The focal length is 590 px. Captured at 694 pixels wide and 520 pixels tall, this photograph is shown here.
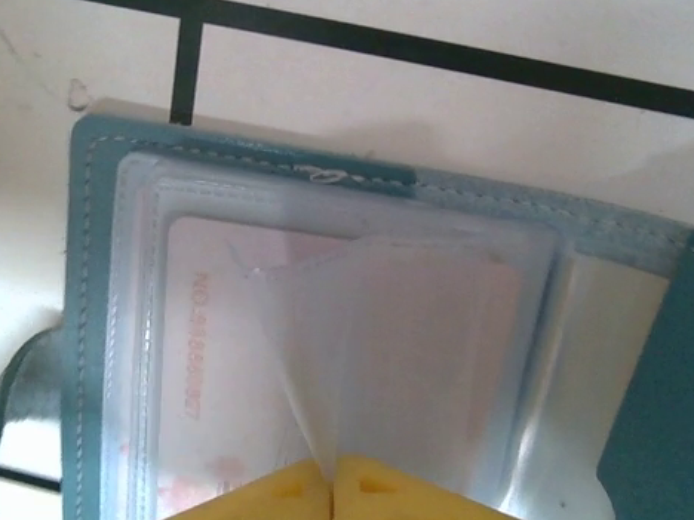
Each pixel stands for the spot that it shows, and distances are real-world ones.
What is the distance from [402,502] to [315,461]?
1.8 cm

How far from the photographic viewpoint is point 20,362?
0.111m

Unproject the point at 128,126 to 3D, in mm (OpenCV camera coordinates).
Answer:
(-37, -23, 99)

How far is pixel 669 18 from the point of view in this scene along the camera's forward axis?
0.088 meters

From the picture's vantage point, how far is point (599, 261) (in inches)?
3.80

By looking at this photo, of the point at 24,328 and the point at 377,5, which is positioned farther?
the point at 24,328

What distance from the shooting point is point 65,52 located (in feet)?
0.316

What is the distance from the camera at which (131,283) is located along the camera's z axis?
10.5cm

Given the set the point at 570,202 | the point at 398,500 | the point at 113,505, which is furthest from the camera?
the point at 113,505

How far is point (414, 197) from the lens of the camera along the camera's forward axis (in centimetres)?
9.6

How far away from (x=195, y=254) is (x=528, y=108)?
6.0cm

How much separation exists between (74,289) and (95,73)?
0.040 meters

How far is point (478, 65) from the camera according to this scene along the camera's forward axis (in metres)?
0.092

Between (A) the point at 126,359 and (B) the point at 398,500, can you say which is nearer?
(B) the point at 398,500

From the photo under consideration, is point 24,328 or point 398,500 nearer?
point 398,500

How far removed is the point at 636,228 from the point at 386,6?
0.053m

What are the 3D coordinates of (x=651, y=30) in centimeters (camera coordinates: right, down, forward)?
(4.5, -3.4, 8.9)

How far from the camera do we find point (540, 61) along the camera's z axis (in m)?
0.091

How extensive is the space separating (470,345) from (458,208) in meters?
0.024

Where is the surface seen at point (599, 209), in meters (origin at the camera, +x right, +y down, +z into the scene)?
(0.040, -0.008, 0.095)

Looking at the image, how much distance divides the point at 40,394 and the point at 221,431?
0.127ft

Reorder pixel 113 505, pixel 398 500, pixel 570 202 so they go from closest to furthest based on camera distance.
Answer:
pixel 398 500 < pixel 570 202 < pixel 113 505

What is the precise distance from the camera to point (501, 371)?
102 mm
